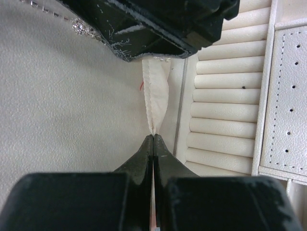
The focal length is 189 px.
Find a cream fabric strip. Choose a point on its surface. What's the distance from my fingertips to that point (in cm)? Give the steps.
Where the fingertips would meet: at (154, 139), depth ≈ 14.9 cm
Cream fabric strip: at (156, 94), depth ≈ 15.6 cm
Ahead = object depth - fingertip depth = 15.6 - 14.9 = 0.7 cm
Right of the fingertips ≈ 0.1 cm
Down from the fingertips ≈ -3.7 cm
Distance = sqrt(ahead^2 + right^2 + down^2) = sqrt(0.7^2 + 0.1^2 + (-3.7)^2) = 3.8 cm
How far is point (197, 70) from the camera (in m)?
0.176
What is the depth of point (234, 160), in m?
0.151
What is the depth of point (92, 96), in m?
0.134
